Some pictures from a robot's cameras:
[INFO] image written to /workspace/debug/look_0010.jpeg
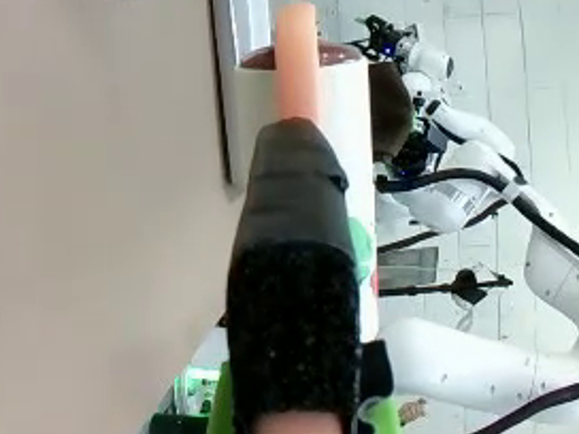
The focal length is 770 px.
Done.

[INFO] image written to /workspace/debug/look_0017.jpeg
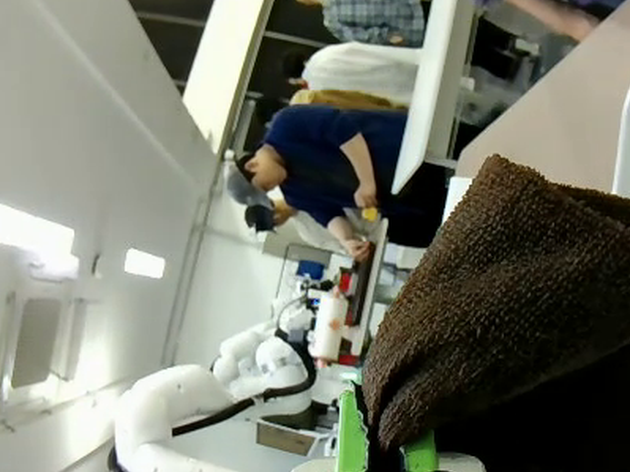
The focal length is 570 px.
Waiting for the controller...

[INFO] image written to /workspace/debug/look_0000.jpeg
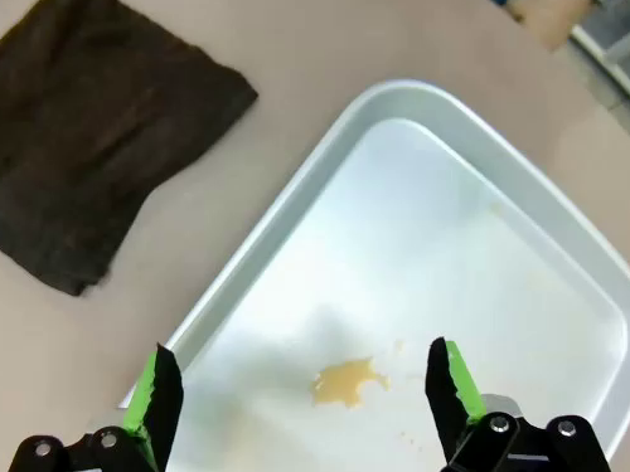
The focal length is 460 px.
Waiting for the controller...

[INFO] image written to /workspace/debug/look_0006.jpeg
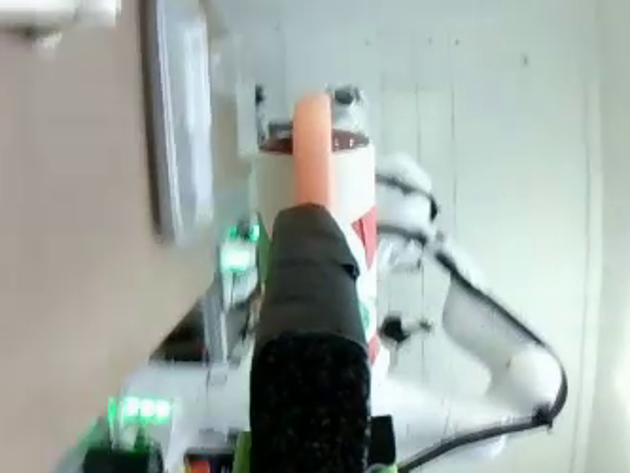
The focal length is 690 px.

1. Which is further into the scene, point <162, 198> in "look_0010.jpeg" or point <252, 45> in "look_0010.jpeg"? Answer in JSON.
{"answer": "point <252, 45> in \"look_0010.jpeg\""}
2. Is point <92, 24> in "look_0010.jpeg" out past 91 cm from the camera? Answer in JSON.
{"answer": false}
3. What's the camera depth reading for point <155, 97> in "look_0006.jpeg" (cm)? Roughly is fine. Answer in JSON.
{"answer_cm": 83}
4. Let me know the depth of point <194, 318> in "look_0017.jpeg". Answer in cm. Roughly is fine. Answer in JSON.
{"answer_cm": 557}
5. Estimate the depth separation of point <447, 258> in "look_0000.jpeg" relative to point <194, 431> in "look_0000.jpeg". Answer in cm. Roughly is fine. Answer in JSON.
{"answer_cm": 4}
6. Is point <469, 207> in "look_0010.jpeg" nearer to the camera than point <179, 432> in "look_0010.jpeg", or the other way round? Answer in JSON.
{"answer": "point <179, 432> in \"look_0010.jpeg\""}
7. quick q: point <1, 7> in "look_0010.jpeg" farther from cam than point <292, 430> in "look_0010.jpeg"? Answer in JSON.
{"answer": true}
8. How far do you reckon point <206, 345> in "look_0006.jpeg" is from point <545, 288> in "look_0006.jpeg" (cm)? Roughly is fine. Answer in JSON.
{"answer_cm": 238}
